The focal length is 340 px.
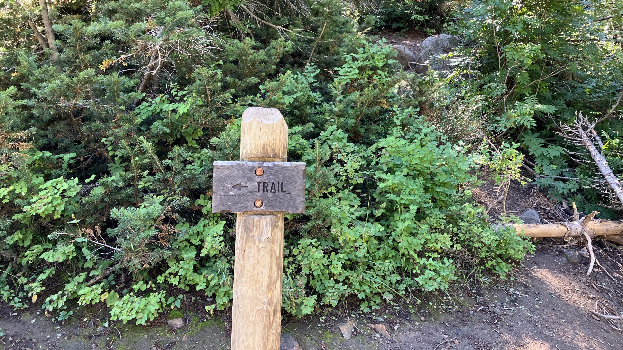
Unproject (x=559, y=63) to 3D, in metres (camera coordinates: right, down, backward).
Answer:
(4.24, -1.91, -5.80)

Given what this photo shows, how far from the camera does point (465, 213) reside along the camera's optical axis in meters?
3.66

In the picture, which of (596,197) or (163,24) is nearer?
(163,24)

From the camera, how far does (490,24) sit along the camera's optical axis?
5918 millimetres

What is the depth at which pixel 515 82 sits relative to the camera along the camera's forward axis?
5816 millimetres

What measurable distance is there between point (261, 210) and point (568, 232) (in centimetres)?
463

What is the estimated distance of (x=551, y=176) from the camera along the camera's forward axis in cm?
551

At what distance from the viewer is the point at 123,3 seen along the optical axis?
3.37 metres

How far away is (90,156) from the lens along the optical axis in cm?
361

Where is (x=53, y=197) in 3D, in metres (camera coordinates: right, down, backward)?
(-2.11, 0.18, -2.78)

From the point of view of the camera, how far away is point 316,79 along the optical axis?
502 cm

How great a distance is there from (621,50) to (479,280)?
5.02 meters

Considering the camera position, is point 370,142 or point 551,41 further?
point 551,41

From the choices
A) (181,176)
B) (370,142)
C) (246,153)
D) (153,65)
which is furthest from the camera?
(370,142)

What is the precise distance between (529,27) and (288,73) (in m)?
4.48

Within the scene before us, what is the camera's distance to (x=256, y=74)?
4090mm

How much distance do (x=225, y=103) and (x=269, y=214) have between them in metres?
2.17

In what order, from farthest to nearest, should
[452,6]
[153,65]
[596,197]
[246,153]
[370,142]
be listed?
1. [452,6]
2. [596,197]
3. [370,142]
4. [153,65]
5. [246,153]

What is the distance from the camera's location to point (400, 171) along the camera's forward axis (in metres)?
3.67

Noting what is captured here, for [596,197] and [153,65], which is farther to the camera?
[596,197]

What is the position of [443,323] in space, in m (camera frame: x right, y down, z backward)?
(1.20, 1.35, -3.09)

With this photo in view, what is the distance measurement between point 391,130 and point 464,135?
140cm

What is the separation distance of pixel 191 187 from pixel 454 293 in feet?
9.14
